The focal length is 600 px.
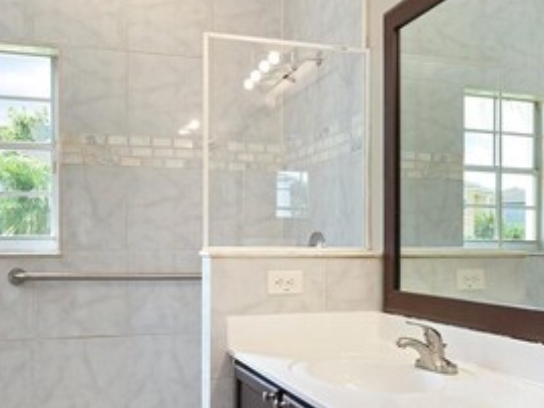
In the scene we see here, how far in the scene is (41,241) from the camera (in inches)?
114

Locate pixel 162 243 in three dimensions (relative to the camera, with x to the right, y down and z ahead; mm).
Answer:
(-543, 202, 2987)

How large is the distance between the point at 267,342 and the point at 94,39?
1.79 m

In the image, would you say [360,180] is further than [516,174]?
Yes

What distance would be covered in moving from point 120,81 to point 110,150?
343 mm

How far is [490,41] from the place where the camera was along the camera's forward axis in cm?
175

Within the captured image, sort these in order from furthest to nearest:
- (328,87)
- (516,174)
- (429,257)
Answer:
(328,87)
(429,257)
(516,174)

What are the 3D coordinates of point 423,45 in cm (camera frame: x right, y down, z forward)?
(50, -52, 203)

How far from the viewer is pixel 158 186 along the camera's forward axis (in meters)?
3.01

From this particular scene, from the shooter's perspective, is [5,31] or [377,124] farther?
[5,31]

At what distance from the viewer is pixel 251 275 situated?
2.05 meters

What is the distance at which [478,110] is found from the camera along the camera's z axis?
5.95 feet

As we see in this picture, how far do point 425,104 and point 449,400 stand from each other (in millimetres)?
1055

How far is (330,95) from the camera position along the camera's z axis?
242cm

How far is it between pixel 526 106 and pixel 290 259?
90 cm

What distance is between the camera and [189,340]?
9.85 ft

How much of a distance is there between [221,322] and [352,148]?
0.86 meters

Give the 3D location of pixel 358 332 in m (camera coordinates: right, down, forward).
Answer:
(0.31, 0.46, 2.14)

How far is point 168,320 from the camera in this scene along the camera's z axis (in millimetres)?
2988

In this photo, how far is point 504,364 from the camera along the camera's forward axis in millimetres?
1548

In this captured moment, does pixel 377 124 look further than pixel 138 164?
No

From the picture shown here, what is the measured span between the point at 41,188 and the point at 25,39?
2.31ft

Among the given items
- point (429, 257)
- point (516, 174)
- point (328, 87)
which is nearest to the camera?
point (516, 174)
